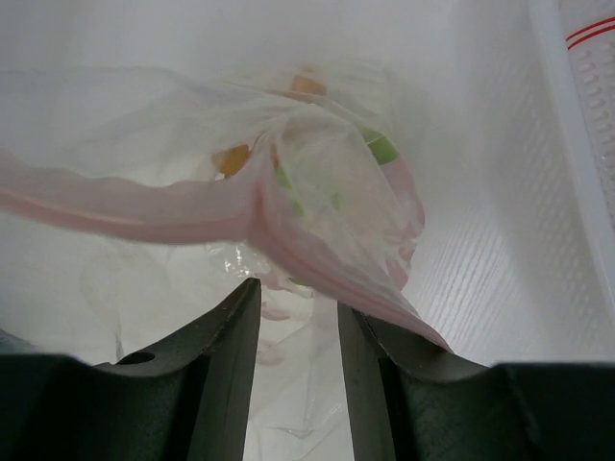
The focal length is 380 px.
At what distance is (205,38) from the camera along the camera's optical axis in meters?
0.343

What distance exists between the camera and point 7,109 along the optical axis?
39.1 cm

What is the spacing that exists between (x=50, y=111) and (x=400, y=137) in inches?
13.75

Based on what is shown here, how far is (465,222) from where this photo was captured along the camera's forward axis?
1.035 ft

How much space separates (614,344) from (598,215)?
0.106m

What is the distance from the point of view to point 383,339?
0.090 metres

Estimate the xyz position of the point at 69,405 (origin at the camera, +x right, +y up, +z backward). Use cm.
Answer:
(-2.4, -1.7, -3.7)

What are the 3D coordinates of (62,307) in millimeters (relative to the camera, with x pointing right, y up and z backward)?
(-265, -80, -404)

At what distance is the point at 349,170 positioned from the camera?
12.20 inches

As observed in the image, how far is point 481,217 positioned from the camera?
313 millimetres

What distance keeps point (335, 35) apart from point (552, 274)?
0.270 metres

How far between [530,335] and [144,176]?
1.231ft

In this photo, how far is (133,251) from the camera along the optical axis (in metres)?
0.376

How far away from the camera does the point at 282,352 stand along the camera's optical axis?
34.9 cm

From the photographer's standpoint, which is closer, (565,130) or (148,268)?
(565,130)

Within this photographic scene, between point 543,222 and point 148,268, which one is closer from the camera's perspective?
point 543,222

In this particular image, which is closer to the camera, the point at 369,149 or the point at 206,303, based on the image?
the point at 369,149
